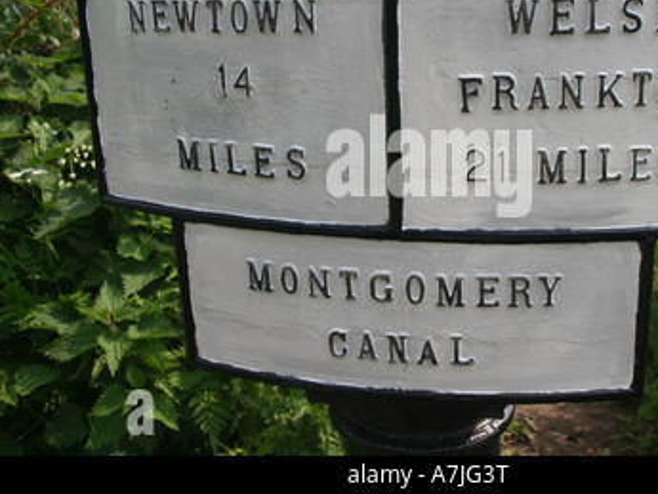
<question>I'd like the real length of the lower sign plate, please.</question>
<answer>approximately 41.2 cm</answer>
